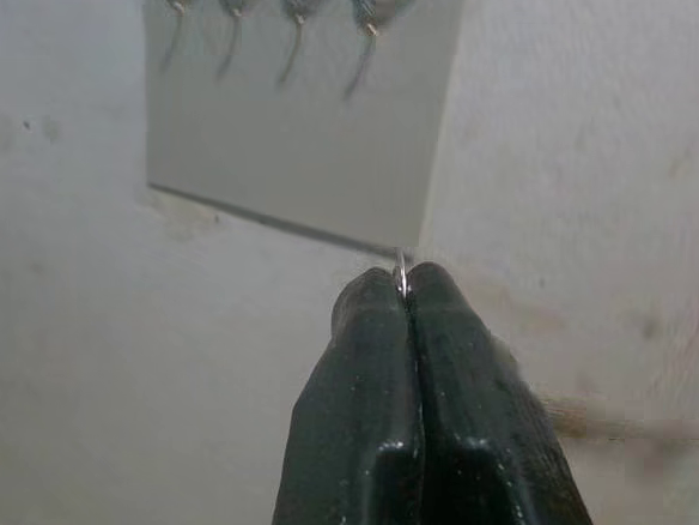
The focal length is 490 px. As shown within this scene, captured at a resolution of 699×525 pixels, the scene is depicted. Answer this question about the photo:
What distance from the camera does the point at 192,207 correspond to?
479 mm

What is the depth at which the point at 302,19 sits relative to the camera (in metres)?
0.370

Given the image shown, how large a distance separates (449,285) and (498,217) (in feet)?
0.942

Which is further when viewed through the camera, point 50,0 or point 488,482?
point 50,0

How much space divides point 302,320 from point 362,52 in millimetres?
239

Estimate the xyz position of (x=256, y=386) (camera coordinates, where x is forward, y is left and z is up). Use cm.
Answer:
(51.4, 9.7, -13.0)

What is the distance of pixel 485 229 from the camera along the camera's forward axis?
1.192 ft

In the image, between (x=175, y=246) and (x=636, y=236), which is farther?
(x=175, y=246)

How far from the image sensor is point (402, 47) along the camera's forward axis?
13.63 inches

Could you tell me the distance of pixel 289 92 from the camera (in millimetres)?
393

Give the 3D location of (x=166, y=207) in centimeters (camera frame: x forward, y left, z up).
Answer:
(49.4, 18.4, 5.5)

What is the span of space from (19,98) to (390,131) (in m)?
0.440

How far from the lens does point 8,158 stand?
58.4 cm

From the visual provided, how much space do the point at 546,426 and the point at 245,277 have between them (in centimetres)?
43.1

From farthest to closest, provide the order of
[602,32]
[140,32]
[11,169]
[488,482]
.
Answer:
[11,169], [140,32], [602,32], [488,482]

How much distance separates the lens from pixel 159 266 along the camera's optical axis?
0.525m

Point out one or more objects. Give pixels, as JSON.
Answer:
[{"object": "thin key ring", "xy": [399, 266]}]

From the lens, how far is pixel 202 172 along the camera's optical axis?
459 mm
